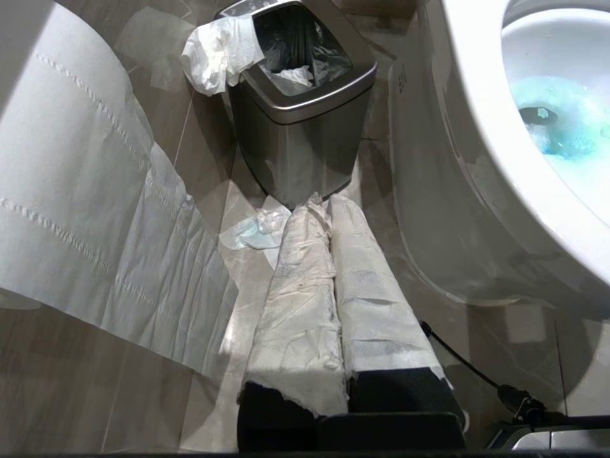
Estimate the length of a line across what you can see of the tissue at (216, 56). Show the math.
True size: about 10.6 cm
Edges: (183, 68), (258, 43)
Size in pixels = sqrt((258 - 183)^2 + (68 - 43)^2) = 79 px
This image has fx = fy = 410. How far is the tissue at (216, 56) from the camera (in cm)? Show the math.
Depth = focal length * true size / size in pixels = 410 * 10.6 / 79 = 55.0 cm
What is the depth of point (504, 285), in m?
0.59
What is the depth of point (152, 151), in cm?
22.0
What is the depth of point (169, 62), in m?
0.50
